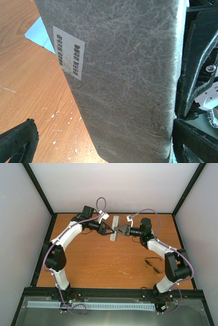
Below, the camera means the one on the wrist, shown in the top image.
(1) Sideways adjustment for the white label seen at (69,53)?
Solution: I'd say 2.3 cm to the left.
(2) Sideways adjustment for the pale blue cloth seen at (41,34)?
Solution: I'd say 17.8 cm to the left.
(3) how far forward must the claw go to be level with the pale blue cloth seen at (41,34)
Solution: About 34.4 cm, forward only.
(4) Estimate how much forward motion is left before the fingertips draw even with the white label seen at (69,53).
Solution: 1.7 cm or so.
